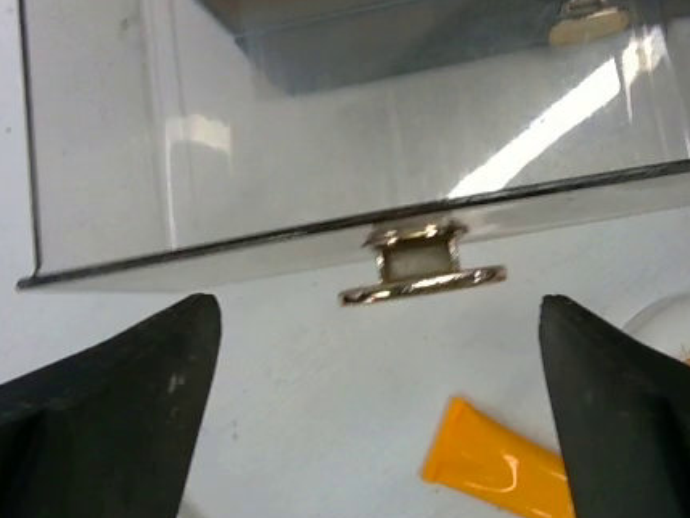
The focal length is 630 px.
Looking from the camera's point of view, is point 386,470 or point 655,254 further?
point 386,470

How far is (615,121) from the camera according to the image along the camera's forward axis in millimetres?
326

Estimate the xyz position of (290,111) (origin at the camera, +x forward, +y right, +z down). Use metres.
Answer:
(0.370, -0.031, -0.086)

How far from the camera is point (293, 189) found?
1.193ft

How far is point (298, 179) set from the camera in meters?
0.36

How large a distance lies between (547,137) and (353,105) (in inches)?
4.40

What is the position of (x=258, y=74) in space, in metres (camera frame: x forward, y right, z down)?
(0.377, -0.051, -0.110)

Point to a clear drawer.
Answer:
(365, 86)

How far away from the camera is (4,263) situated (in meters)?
0.40

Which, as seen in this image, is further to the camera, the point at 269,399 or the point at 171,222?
the point at 171,222

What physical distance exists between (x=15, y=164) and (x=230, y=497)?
0.798 feet

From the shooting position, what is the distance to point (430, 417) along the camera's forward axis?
33.3 centimetres

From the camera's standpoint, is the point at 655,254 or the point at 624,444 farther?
the point at 655,254

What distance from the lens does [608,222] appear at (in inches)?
12.67

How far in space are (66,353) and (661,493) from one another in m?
0.37

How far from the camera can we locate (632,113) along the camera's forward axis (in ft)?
1.06

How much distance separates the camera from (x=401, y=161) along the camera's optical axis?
0.35 m

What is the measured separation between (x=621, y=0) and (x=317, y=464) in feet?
0.94
